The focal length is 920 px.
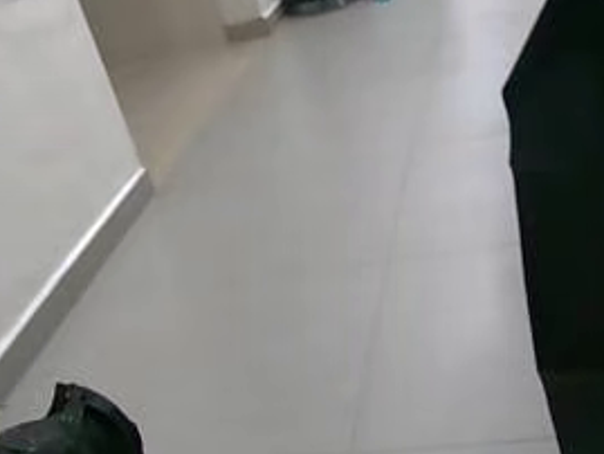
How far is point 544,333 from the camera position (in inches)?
28.62

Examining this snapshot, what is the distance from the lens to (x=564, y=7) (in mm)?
586

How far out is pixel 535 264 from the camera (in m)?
0.698

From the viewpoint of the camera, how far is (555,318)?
2.327ft

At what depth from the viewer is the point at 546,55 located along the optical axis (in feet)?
2.011
